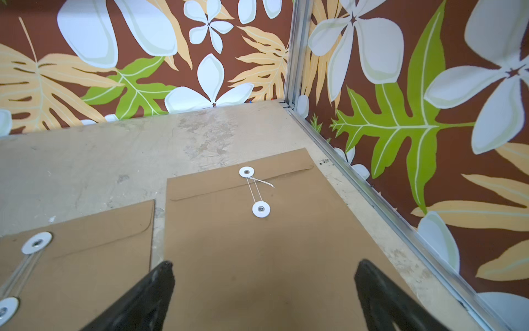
Q1. How far are you from the round white disc at 247,171? Measure from the fingertips. Report lengths in millimetres.
A1. Close to 217 mm.

